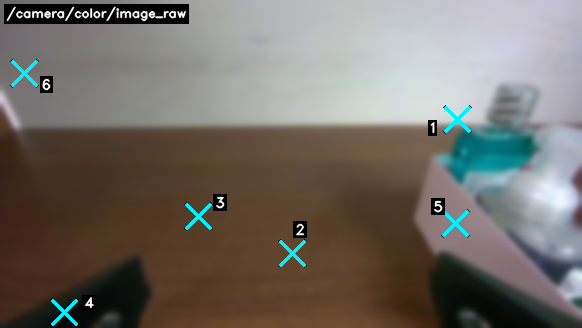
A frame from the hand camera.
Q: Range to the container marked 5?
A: 28.1 centimetres.
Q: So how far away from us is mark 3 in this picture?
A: 37.6 centimetres.
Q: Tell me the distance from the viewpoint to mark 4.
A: 6.1 centimetres.
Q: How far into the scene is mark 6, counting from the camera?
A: 55.7 centimetres.
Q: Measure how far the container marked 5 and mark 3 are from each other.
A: 29.1 centimetres.
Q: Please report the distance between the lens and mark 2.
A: 32.2 centimetres.
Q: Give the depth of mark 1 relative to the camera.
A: 63.2 centimetres.
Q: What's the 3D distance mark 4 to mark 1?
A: 71.0 centimetres.
